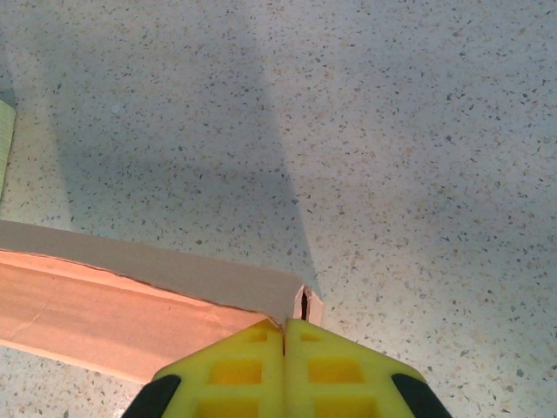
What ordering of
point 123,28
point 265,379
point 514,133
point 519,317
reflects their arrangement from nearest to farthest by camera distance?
point 265,379, point 519,317, point 514,133, point 123,28

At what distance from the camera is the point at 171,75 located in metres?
0.28

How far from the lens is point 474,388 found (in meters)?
0.18

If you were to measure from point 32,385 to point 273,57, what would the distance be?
0.29m

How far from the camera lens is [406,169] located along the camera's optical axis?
0.23 metres

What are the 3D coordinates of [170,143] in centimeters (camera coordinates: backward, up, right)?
(-25.9, 5.3, -8.4)

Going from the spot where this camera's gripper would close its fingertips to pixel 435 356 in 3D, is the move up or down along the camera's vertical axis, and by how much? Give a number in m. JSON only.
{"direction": "down", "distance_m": 0.048}

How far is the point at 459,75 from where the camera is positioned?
23.7 cm

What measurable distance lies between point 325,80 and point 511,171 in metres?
0.14

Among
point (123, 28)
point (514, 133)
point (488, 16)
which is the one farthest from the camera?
point (123, 28)

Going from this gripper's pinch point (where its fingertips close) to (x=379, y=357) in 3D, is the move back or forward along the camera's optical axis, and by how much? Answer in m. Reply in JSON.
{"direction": "back", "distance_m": 0.024}

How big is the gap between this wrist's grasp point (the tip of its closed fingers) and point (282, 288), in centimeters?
1.4

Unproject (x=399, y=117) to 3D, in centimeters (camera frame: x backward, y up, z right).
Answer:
(-23.6, 6.6, 8.3)

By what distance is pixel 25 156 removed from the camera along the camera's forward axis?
0.912 ft

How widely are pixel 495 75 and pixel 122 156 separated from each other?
278 millimetres

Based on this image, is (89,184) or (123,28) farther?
(123,28)

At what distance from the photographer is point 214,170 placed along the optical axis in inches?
9.72

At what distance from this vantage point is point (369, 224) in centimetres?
21.9

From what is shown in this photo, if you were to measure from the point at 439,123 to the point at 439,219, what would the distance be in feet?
0.22

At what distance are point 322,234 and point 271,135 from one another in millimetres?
82

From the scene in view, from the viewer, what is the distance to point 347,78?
0.25 meters

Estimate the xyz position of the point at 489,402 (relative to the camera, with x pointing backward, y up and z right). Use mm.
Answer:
(-183, -103, 114)

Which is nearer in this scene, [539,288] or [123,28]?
[539,288]

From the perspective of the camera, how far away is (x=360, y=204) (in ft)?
0.73

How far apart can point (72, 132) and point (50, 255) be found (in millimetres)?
202

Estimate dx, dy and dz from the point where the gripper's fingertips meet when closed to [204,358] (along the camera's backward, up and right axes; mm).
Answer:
(23, 5, -17)
